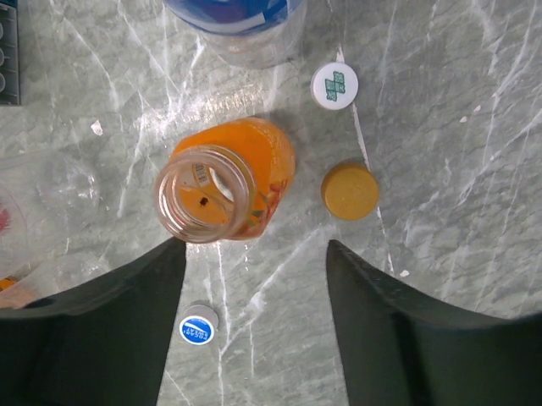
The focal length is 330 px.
Please report the distance between the lens and the grey marbled tabletop seen at (x=458, y=110). Roughly is fine.
=> Approximately 22 cm.
Tell which is farther away: the squat orange bottle seen at (x=264, y=159) or the spot at pixel (x=253, y=73).
=> The spot at pixel (x=253, y=73).
Which lies at the greater depth: the spot at pixel (x=489, y=337) or the spot at pixel (x=423, y=60)?
=> The spot at pixel (x=423, y=60).
More than 20 cm between the camera and the spot at pixel (x=279, y=391)?
=> Yep.
At what distance from the camera does the spot at pixel (x=506, y=267) appear? Roughly is fine.
=> Approximately 26 cm.
